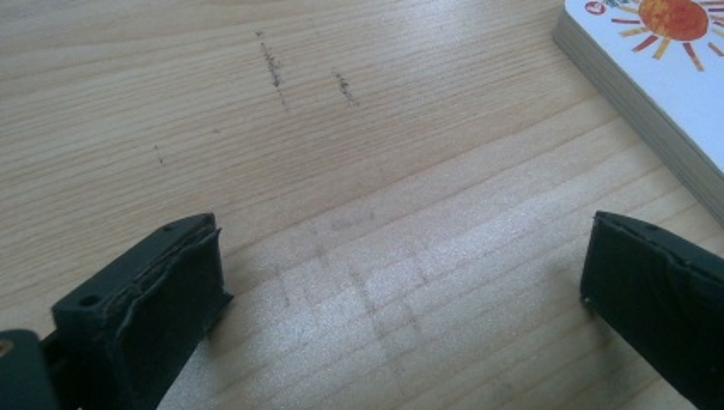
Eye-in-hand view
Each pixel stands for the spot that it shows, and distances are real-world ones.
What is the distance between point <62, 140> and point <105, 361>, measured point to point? Around 4.0 inches
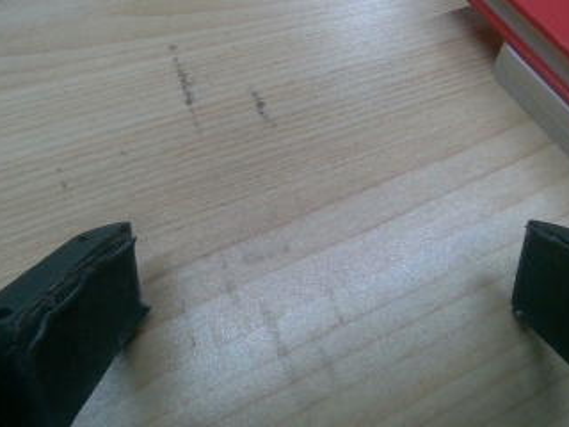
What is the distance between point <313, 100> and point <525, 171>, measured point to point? Around 2.7 inches
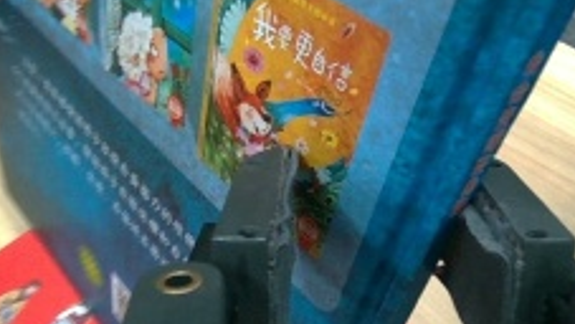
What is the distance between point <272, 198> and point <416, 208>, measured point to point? Around 0.8 inches
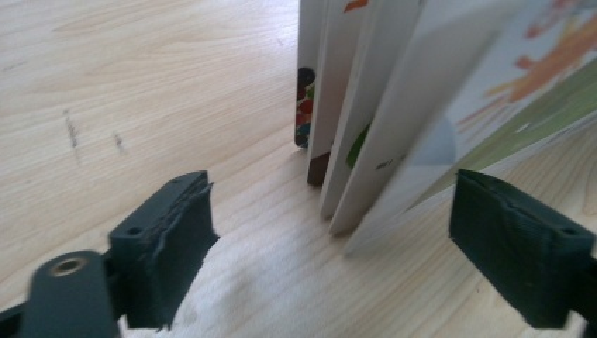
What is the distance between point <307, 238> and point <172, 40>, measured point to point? Around 6.7 inches
